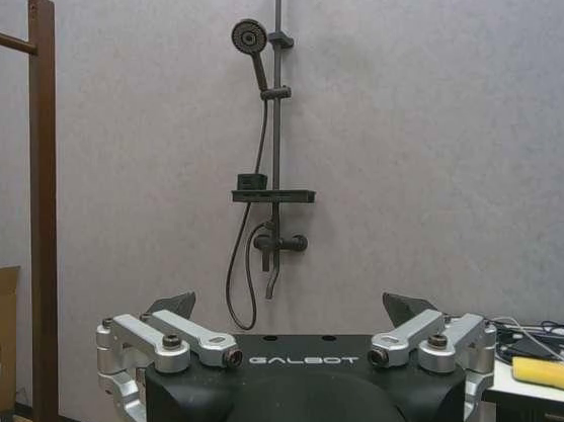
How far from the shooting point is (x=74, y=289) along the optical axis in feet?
6.03

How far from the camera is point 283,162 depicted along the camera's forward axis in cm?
144.5

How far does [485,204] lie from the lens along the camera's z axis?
47.34 inches

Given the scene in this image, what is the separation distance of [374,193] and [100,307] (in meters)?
1.32

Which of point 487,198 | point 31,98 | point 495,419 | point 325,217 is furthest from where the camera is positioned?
point 325,217

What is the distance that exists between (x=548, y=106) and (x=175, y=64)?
1.33m

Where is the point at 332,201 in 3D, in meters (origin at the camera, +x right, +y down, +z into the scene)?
(0.174, -0.032, 1.376)

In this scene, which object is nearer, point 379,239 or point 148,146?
point 379,239

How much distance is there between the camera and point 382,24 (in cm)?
131.1

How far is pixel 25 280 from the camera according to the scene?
1968 mm

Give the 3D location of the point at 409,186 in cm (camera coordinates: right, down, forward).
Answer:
(40.9, -7.9, 128.3)

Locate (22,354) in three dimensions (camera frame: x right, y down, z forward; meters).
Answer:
(-1.322, 0.734, 1.965)

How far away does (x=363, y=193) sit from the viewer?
1338 mm

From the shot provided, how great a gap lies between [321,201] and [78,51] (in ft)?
4.54

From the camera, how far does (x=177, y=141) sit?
1.61m

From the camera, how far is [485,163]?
1.20 metres

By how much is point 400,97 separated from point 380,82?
8.6 centimetres

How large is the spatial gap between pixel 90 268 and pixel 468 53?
1.74m

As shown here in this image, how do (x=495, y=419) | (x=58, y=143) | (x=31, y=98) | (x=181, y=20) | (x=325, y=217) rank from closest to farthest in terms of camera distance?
(x=31, y=98)
(x=495, y=419)
(x=325, y=217)
(x=181, y=20)
(x=58, y=143)

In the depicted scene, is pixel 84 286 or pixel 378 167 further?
pixel 84 286

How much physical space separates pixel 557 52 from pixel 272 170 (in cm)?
92.7

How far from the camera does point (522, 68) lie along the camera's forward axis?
116.3 cm
